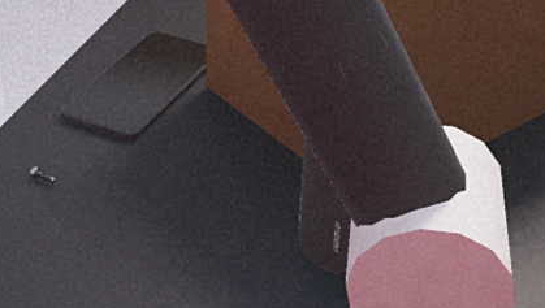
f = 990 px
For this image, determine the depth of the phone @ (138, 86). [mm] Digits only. 841
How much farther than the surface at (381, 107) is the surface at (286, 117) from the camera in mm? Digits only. 371
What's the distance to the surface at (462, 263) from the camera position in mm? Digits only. 427
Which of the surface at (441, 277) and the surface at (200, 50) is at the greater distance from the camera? surface at (200, 50)
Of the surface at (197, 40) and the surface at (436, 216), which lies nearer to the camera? surface at (436, 216)
